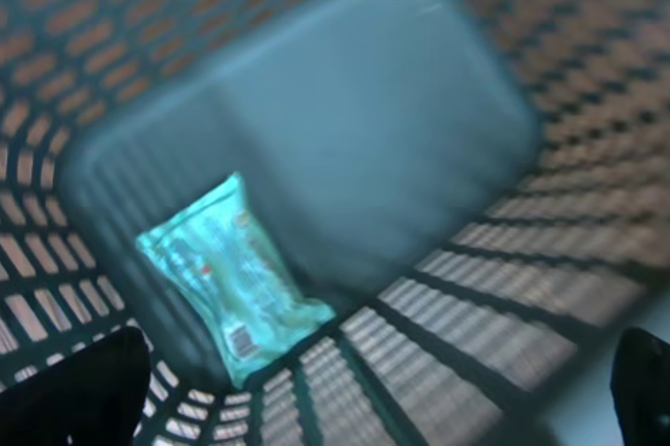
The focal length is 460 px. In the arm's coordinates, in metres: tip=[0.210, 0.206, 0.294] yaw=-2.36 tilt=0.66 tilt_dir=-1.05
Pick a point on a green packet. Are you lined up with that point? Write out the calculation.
Green packet: pixel (211, 251)
Where the gripper would land, going straight down: (301, 293)
Offset right in the image ~ -0.067 m
Offset up in the image ~ 0.030 m
Image right, in the arm's axes = (cos(yaw), sin(yaw)) = (cos(-2.36), sin(-2.36)) = (-0.710, -0.704)
Image up, in the arm's axes = (-sin(yaw), cos(yaw)) = (0.704, -0.710)
Move = offset right * image right + offset up * image up = -0.067 * (-0.710, -0.704) + 0.030 * (0.704, -0.710) = (0.069, 0.026) m
Target = tip + move = (0.210, 0.206) + (0.069, 0.026) = (0.279, 0.232) m
Length of the move = sqrt(0.069**2 + 0.026**2) = 0.074 m
Lined up (within 0.02 m)? 0.074 >= 0.02, so no
